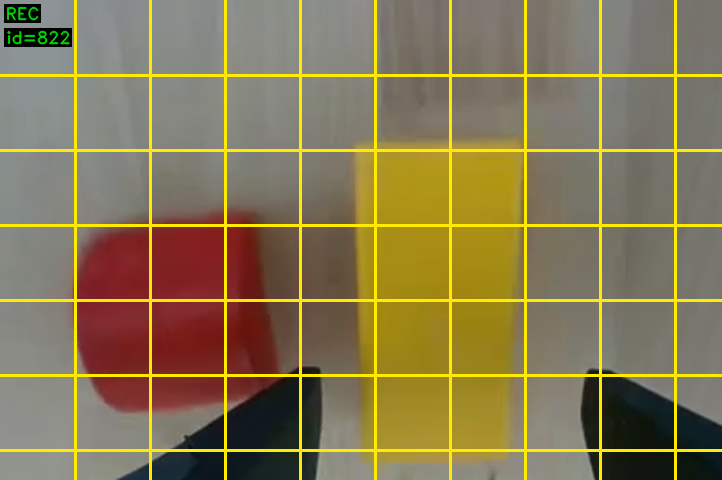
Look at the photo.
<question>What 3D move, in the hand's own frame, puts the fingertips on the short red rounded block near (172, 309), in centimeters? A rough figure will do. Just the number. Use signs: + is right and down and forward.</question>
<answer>(-5, -1, +1)</answer>
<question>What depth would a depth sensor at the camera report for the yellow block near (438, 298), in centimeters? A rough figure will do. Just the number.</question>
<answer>11</answer>
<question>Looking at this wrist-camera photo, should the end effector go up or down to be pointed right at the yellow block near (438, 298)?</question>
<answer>up</answer>
